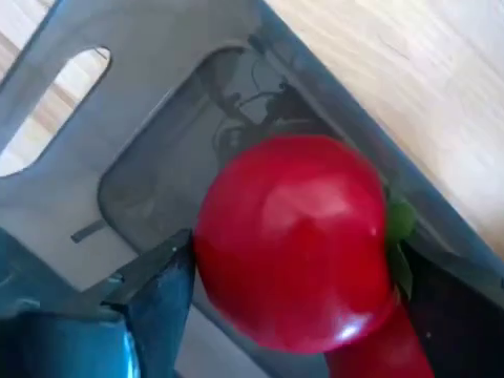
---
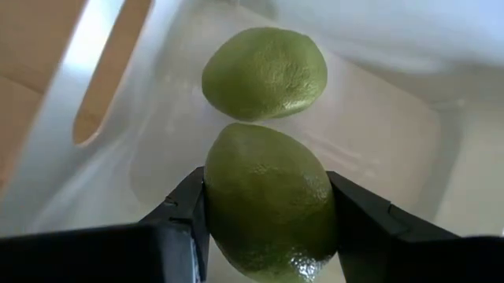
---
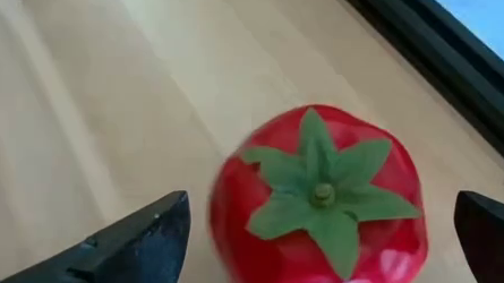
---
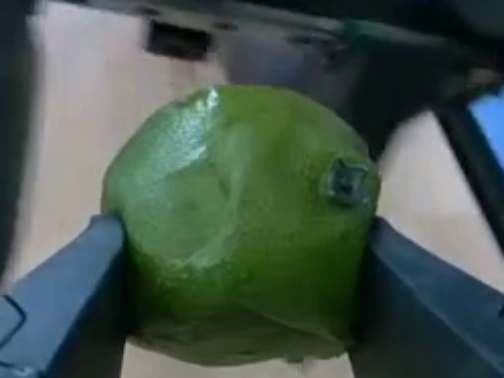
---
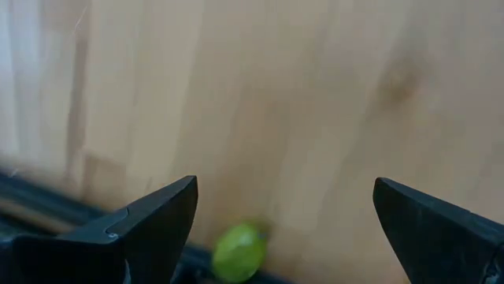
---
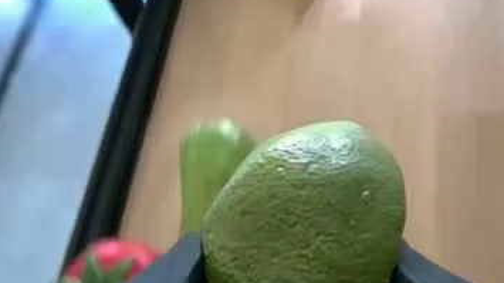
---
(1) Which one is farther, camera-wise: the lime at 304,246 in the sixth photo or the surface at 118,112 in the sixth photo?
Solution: Looks like the surface at 118,112 in the sixth photo.
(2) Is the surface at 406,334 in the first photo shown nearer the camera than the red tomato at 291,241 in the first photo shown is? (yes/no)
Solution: no
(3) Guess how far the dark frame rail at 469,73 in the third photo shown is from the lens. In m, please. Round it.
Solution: About 0.15 metres from the camera.
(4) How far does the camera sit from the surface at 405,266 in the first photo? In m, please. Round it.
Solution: Roughly 0.09 metres from the viewpoint.
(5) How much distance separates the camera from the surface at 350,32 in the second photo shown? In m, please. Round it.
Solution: 0.13 metres, roughly.
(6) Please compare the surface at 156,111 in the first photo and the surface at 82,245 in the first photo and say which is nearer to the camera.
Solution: The surface at 156,111 in the first photo is in front.
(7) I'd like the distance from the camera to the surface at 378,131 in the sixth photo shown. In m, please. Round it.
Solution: The surface at 378,131 in the sixth photo shown sits about 0.28 metres away.
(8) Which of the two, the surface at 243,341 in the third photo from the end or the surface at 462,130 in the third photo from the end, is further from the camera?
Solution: The surface at 462,130 in the third photo from the end, it's more distant.
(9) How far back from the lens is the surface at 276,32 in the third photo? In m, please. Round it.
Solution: About 0.19 metres from the camera.
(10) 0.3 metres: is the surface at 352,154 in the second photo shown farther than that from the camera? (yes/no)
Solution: no
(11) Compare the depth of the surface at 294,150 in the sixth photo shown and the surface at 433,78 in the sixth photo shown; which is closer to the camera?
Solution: The surface at 294,150 in the sixth photo shown is closest.
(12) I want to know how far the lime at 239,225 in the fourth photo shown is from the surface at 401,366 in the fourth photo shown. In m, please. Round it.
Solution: Straight line: 0.03 metres.
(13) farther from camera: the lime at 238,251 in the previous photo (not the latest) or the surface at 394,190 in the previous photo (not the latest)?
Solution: The lime at 238,251 in the previous photo (not the latest) is more distant.
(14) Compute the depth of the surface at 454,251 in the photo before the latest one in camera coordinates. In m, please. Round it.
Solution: Its depth is about 0.06 metres.
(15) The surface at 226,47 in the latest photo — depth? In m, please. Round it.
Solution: Somewhere near 0.35 metres.
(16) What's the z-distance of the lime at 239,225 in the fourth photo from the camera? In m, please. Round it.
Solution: Its depth is about 0.09 metres.
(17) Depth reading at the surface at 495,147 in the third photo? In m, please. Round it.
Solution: The surface at 495,147 in the third photo sits about 0.15 metres away.
